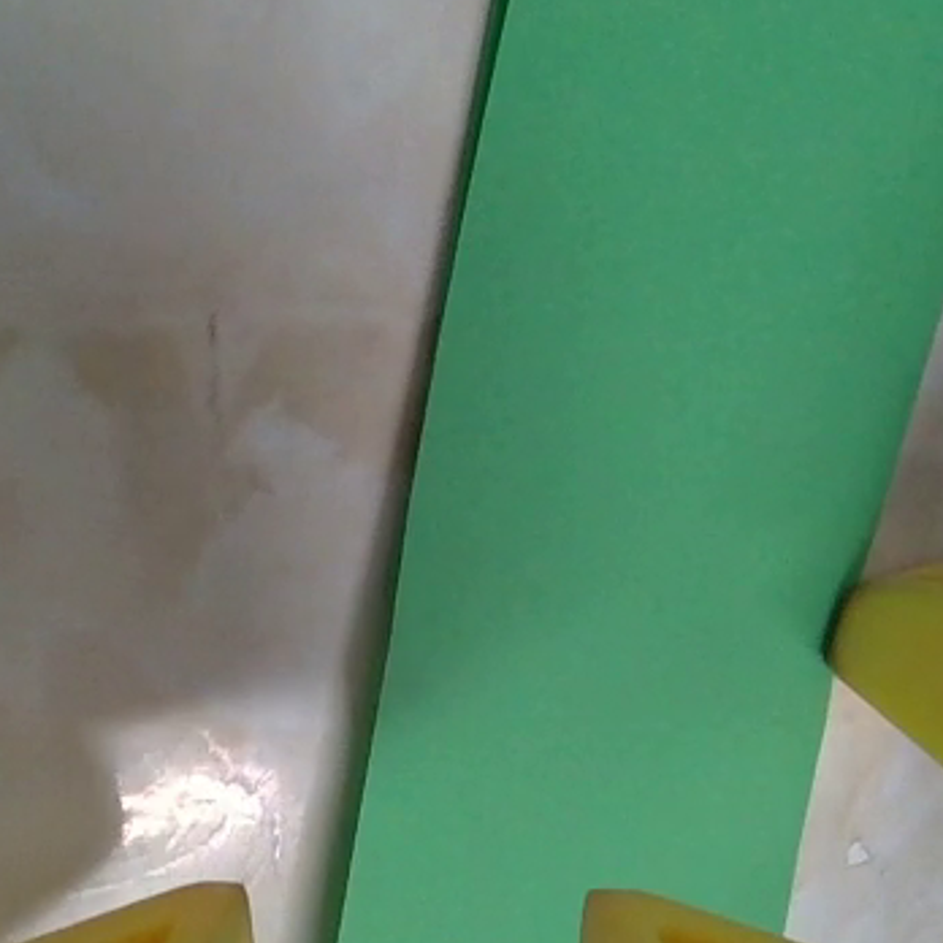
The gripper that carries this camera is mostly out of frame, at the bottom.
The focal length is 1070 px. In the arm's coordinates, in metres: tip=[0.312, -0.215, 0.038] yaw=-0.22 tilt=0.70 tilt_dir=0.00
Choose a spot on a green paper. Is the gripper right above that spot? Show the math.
Green paper: pixel (746, 101)
Going straight down, the gripper lands at: (273, 826)
Error right in the picture ≈ 0.066 m
Error up in the picture ≈ 0.073 m
Picture right, in the arm's axes = (cos(yaw), sin(yaw)) = (cos(-0.22), sin(-0.22)) = (0.976, -0.218)
Picture up, in the arm's axes = (-sin(yaw), cos(yaw)) = (0.218, 0.976)
Move = error right · picture right + error up · picture up = 0.066 · (0.976, -0.218) + 0.073 · (0.218, 0.976) = (0.080, 0.057) m
Goal = tip + move = (0.312, -0.215) + (0.080, 0.057) = (0.392, -0.158) m
Distance to move = √(0.080² + 0.057²) = 0.098 m
Lined up (within 0.02 m)? 0.098 ≥ 0.02, so no
